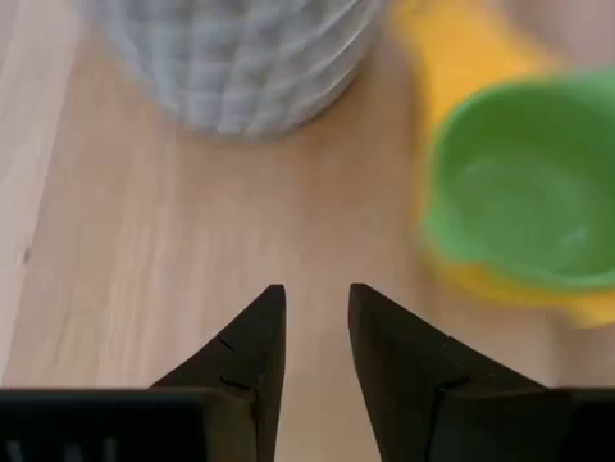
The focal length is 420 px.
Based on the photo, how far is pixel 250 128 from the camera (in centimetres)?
18.8

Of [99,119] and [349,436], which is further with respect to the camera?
[99,119]

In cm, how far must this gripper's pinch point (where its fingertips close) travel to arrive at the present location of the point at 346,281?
6.9

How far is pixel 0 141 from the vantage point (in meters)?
0.21

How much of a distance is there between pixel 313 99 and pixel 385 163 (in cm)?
4.3

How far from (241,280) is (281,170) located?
5.5 cm

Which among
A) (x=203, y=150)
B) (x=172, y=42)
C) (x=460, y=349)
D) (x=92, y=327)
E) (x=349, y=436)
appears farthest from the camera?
(x=203, y=150)

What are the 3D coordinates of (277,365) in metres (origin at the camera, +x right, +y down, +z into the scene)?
(-0.006, 0.026, 0.080)

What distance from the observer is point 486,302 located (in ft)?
0.56

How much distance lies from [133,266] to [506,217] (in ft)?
0.53

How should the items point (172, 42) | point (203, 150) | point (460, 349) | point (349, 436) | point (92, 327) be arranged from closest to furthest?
point (460, 349) < point (172, 42) < point (349, 436) < point (92, 327) < point (203, 150)

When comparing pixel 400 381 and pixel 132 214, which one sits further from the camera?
pixel 132 214

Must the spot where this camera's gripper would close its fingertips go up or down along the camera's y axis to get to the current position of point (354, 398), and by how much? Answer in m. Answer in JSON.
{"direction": "down", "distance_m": 0.045}

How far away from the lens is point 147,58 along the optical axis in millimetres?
147

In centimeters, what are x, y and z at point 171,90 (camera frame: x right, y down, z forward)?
(-5.6, -5.7, 16.5)

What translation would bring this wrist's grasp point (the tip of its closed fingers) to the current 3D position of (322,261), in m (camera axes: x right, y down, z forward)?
(0.003, -0.007, 0.072)

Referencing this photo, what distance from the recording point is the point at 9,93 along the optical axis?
224 mm

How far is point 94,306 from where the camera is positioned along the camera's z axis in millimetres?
184

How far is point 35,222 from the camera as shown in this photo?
0.653 feet

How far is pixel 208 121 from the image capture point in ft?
0.60

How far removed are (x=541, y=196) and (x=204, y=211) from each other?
0.465 feet

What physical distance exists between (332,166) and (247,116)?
0.148ft

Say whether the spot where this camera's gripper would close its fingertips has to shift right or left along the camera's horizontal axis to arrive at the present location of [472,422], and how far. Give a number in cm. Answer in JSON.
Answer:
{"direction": "right", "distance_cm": 1.7}

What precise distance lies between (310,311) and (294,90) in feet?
0.30

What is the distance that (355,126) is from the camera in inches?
7.85

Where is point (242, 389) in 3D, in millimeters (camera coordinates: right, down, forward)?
(-9, 22, 57)

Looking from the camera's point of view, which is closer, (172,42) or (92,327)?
(172,42)
